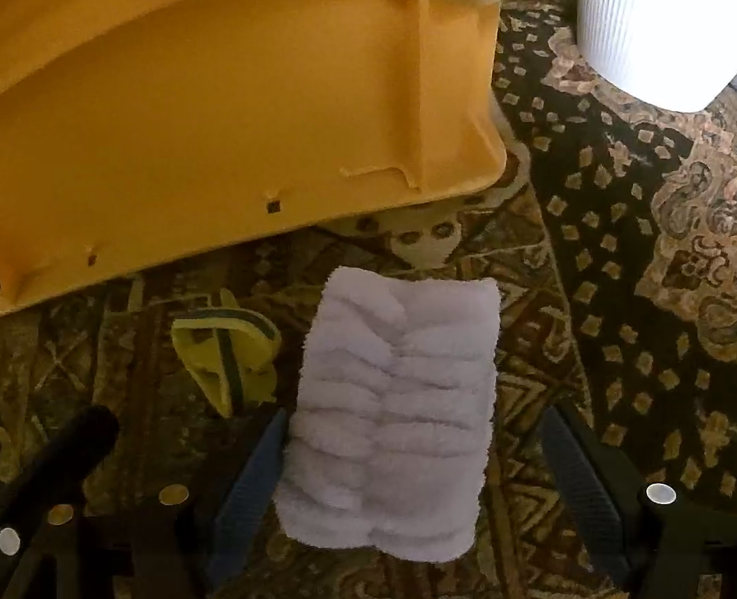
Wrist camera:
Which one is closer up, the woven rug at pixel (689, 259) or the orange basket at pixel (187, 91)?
Looks like the orange basket.

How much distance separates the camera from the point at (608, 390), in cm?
About 13.9 centimeters.

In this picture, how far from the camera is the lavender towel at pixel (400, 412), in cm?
About 10.8 centimeters.

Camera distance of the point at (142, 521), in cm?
6.8 centimeters from the camera.

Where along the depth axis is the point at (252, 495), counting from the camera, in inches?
Roughly 3.5 inches from the viewpoint.

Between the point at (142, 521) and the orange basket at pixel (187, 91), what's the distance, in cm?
Around 11.8 centimeters.

